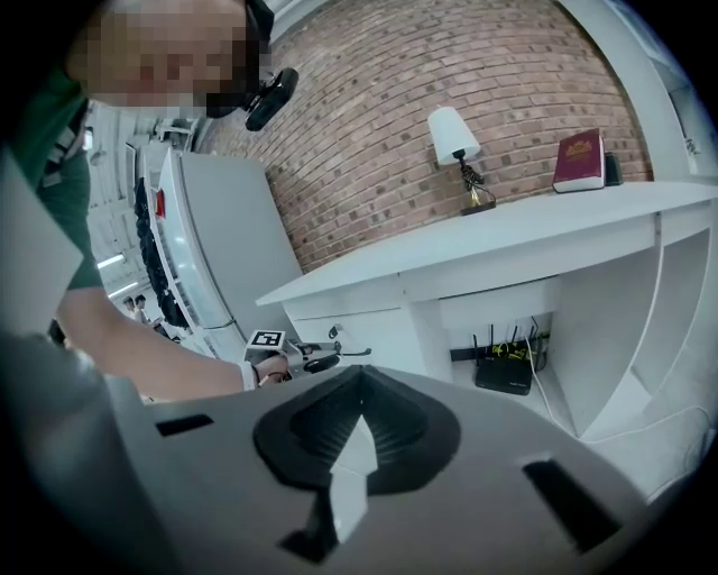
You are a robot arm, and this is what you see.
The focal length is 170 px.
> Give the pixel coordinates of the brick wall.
(370, 145)
